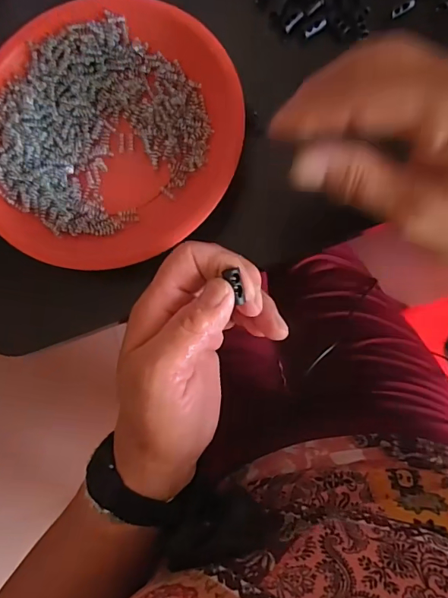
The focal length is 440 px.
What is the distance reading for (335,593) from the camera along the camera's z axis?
0.204m

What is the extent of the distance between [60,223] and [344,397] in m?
0.337

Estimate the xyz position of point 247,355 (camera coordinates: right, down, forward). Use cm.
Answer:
(2.6, 6.2, 48.4)

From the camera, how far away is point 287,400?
0.482 meters

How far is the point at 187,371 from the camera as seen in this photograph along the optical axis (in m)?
0.208

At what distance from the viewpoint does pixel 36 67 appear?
0.319m

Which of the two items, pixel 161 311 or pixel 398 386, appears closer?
pixel 161 311

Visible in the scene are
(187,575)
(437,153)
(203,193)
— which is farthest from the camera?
(203,193)

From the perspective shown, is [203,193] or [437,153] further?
[203,193]

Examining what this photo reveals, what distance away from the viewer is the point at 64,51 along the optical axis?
319 mm

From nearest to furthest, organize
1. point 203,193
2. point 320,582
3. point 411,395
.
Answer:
1. point 320,582
2. point 203,193
3. point 411,395

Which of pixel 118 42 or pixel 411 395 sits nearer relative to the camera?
pixel 118 42

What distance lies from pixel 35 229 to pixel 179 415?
0.184 m

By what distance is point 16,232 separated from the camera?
0.996ft

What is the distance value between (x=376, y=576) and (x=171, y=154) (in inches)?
11.10

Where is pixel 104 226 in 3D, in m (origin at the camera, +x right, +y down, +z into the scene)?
(-0.086, -0.052, 0.314)

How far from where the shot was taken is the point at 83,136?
12.67 inches

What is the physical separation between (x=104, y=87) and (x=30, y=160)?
76 mm

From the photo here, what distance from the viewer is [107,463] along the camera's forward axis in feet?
0.771

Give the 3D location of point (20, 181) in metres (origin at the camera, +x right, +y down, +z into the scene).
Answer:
(-0.143, -0.083, 0.310)

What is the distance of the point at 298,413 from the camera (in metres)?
0.478

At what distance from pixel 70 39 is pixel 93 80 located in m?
0.033

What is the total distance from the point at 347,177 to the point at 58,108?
22.6 centimetres
